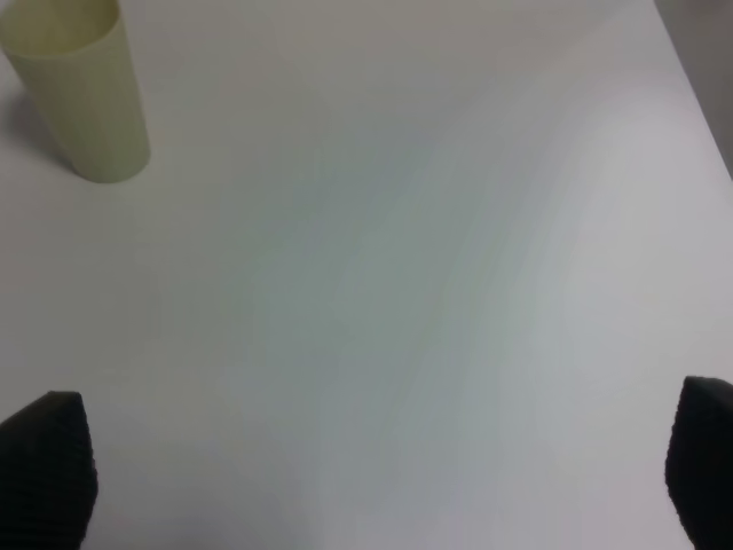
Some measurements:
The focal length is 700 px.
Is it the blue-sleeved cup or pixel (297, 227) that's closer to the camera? I don't see a blue-sleeved cup.
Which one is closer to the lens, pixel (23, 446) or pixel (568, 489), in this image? Pixel (23, 446)
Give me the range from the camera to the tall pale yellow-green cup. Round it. 40 centimetres
